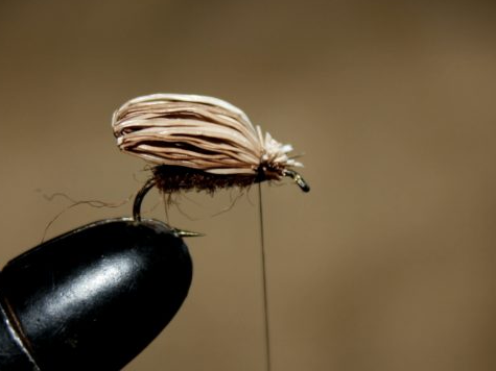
Quick one: depth of the artificial fishing fly?

Somewhere near 3.3 centimetres.

